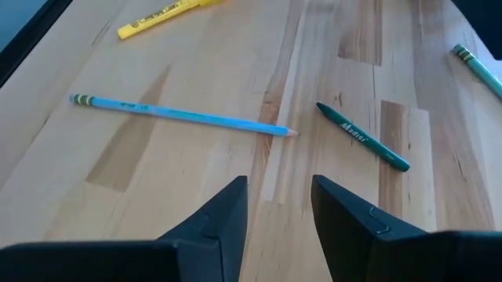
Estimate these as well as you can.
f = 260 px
- gripper lateral delta to the yellow pencil at column 168, row 12: 9.6 cm left
- gripper lateral delta to the green pencil at column 369, row 141: 8.1 cm right
- gripper lateral delta to the blue pencil at column 84, row 100: 14.8 cm left
- the green pencil at column 369, row 141 forward offset from the gripper tips along the gripper's axis: 9.8 cm
- jaw tips to the blue pencil at column 84, row 100 forward along the gripper's pointing direction: 10.5 cm
- the yellow pencil at column 168, row 12 along-axis offset from the jaw tips: 17.7 cm
